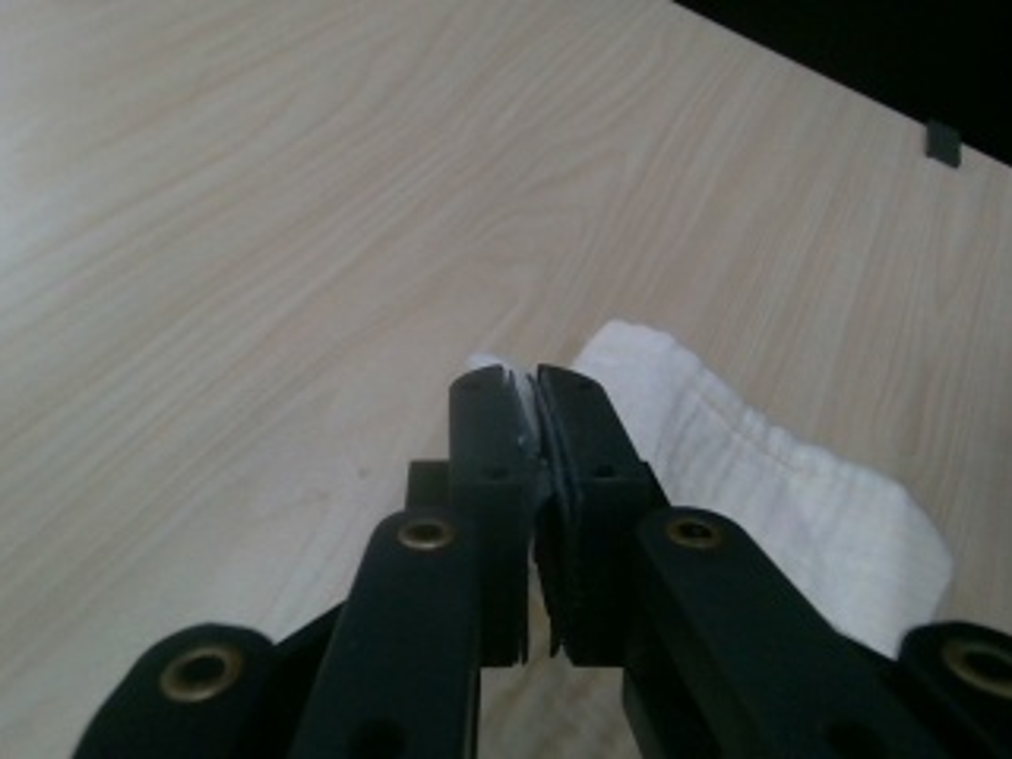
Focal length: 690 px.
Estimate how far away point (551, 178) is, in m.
0.323
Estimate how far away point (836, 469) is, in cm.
25.4
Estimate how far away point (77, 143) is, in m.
0.274
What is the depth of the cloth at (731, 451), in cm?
23.1
